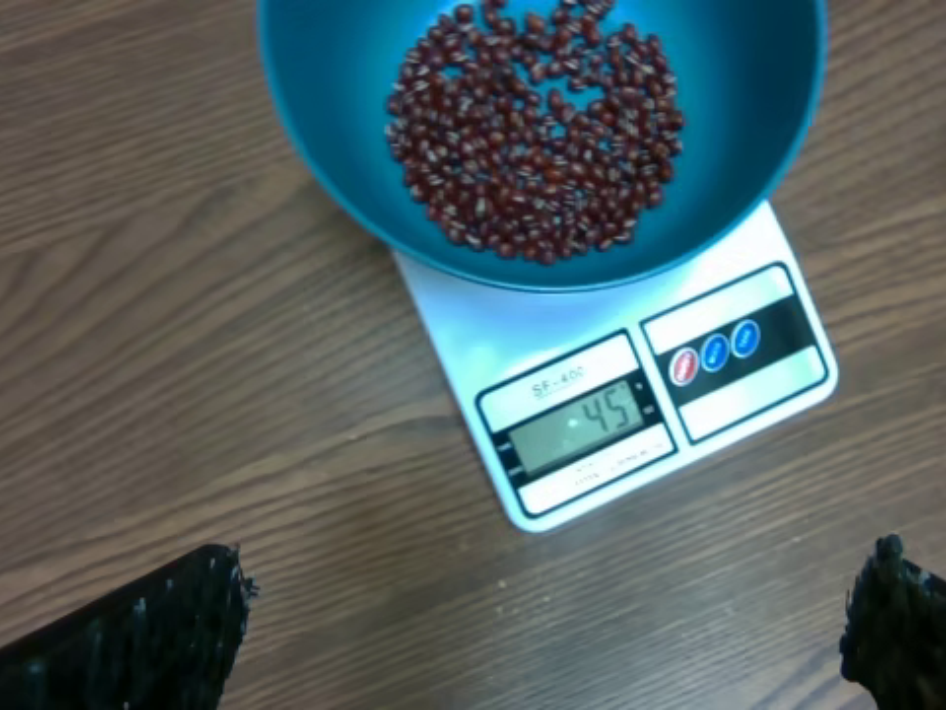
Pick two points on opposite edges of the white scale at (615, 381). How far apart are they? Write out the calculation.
Actual size ~ 15.2 cm
Opposite edges: (458, 399), (793, 255)
Size in pixels = sqrt((793 - 458)**2 + (399 - 255)**2) = 365 px
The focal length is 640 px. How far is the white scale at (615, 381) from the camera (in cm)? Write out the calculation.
Depth = focal length * actual size / size in pixels = 640 * 15.2 / 365 = 26.7 cm
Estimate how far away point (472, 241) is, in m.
0.235
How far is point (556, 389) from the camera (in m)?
0.257
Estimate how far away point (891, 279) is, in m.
0.294
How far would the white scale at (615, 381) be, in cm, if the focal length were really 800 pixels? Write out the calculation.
Depth = focal length * actual size / size in pixels = 800 * 15.2 / 365 = 33.3 cm
